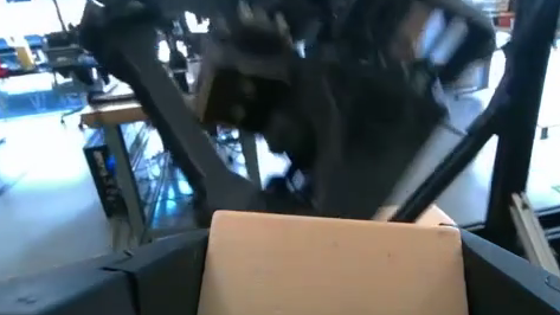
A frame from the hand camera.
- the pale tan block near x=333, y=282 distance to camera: 9 cm.
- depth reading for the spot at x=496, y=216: 49 cm.
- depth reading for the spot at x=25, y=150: 369 cm.
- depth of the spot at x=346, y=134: 16 cm.
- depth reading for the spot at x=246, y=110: 21 cm.
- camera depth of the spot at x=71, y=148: 364 cm.
